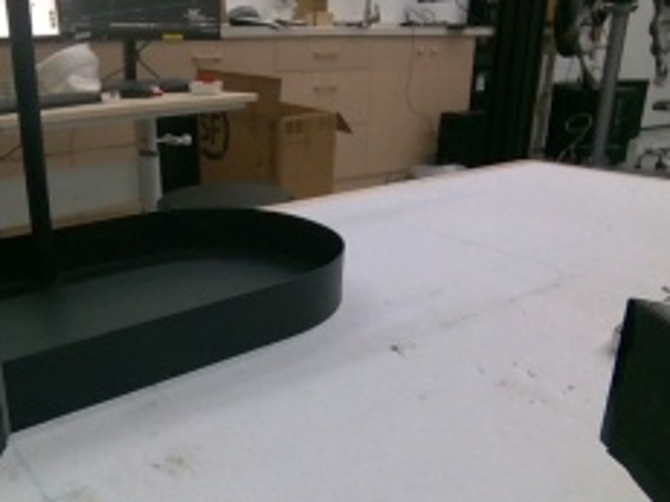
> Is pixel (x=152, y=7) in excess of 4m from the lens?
no
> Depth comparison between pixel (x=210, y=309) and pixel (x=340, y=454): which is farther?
pixel (x=210, y=309)
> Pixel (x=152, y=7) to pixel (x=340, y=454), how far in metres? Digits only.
1.919
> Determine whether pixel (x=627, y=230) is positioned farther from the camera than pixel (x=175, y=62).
no
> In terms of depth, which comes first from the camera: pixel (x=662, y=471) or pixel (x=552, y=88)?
pixel (x=662, y=471)
